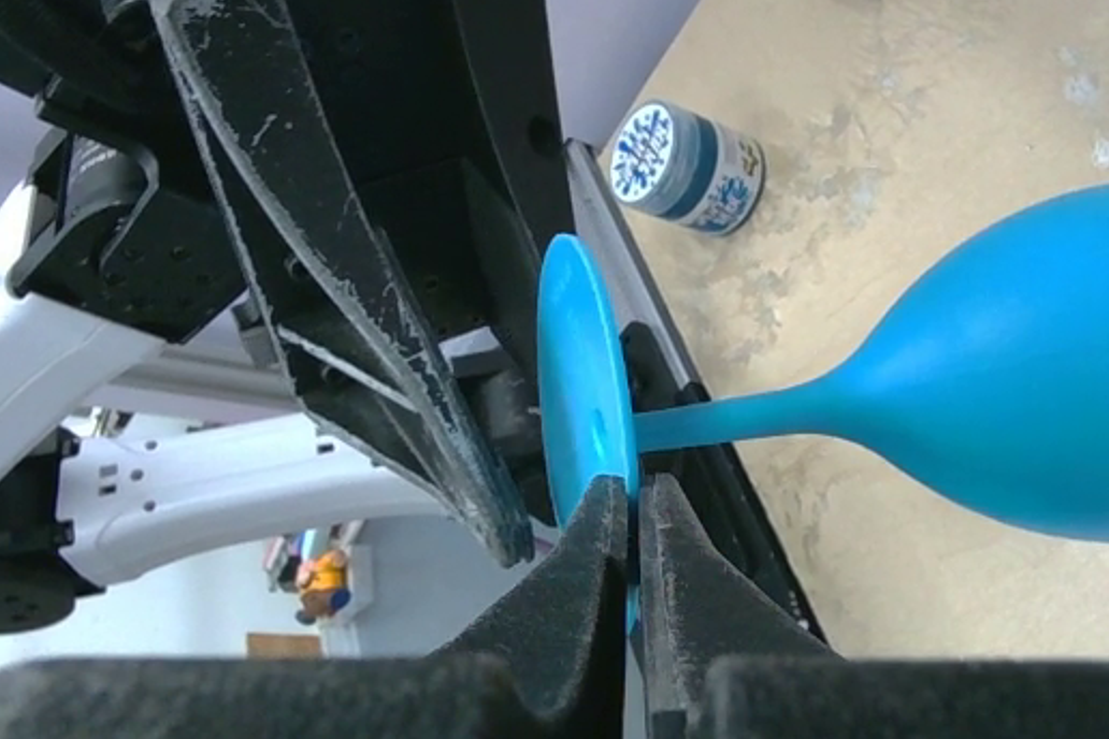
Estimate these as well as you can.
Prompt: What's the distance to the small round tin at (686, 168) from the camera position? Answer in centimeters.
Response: 52.7 centimeters

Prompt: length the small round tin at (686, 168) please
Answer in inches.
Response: 3.6 inches

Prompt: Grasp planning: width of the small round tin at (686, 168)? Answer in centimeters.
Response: 5.9 centimeters

